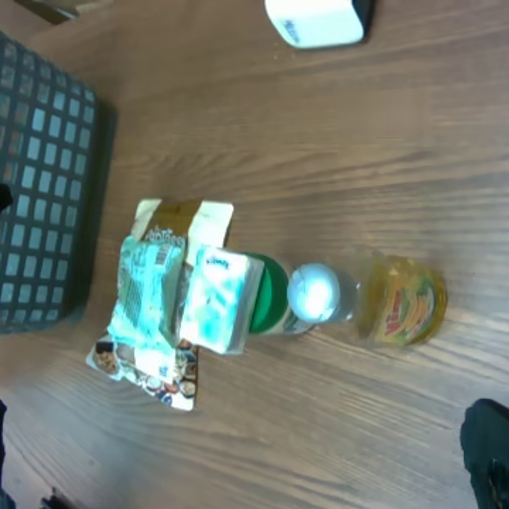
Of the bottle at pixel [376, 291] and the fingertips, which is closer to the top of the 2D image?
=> the bottle at pixel [376, 291]
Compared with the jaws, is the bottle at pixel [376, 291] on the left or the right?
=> right
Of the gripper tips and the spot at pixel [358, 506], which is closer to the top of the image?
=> the gripper tips
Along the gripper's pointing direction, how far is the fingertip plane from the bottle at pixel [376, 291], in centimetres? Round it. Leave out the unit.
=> 15
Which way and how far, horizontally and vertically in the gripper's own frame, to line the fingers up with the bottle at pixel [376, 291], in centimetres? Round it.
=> 7 to the right, then 6 down
